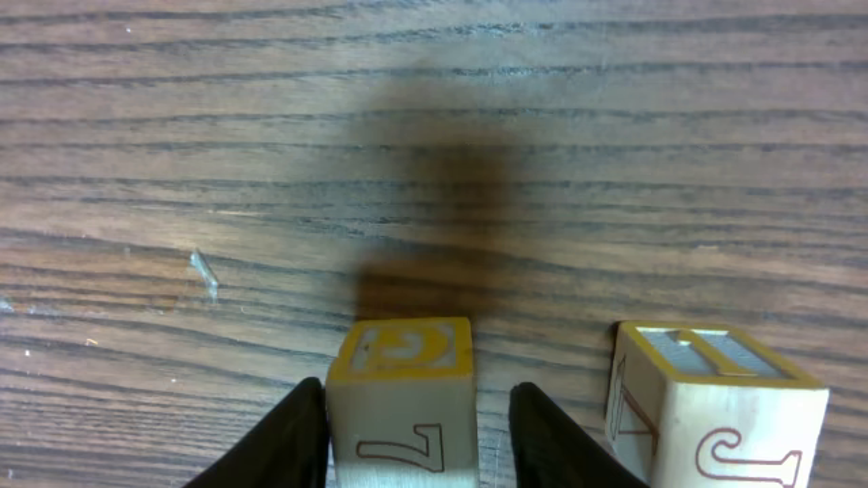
The lateral shift required before the jaws line up with the cream cube seen at x=715, y=412 is 2 inches right.
